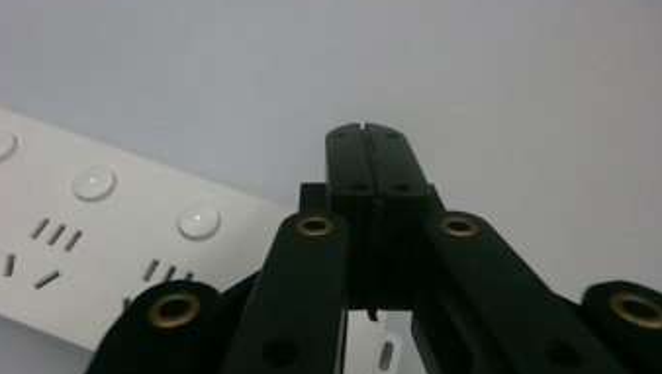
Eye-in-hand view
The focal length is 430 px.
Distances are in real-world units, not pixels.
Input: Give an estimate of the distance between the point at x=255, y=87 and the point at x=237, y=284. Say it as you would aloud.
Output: Eighteen centimetres
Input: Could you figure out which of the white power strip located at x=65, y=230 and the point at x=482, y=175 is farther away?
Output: The point at x=482, y=175
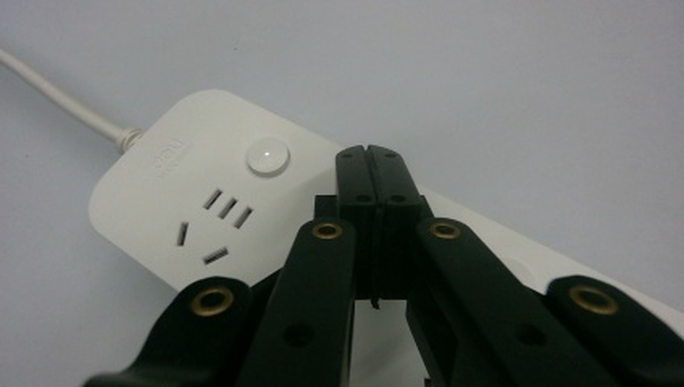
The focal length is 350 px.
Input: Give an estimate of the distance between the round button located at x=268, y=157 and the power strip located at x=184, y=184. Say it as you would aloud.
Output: Three centimetres
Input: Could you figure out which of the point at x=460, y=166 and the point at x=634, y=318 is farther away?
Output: The point at x=460, y=166
